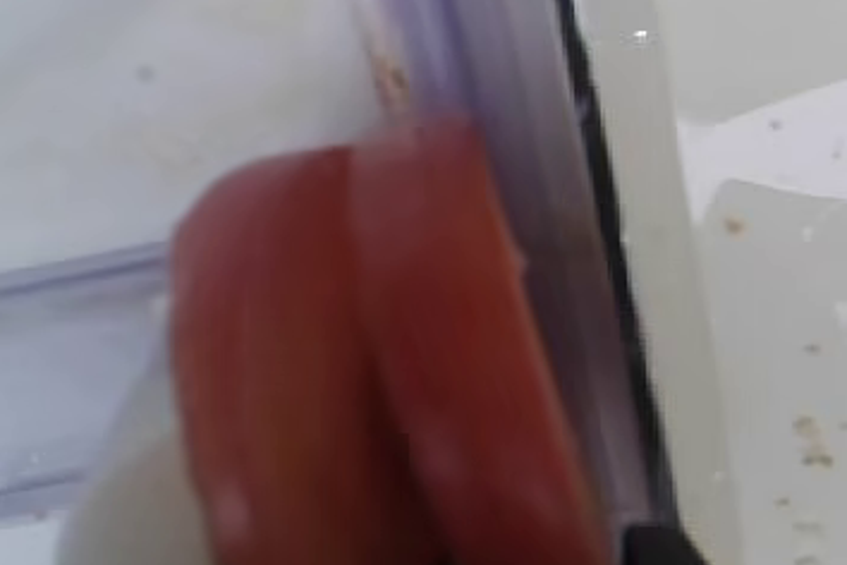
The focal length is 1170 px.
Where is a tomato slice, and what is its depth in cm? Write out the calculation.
Location: (293, 444)
Edges: (190, 455), (385, 410)
Size in pixels = sqrt((385 - 190)^2 + (455 - 410)^2) = 200 px
Real size ≈ 1.5 cm
Depth = focal length * real size / size in pixels = 1170 * 1.5 / 200 = 8.8 cm
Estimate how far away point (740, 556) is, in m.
0.170
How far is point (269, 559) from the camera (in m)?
0.088
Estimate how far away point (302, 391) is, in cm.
8.8
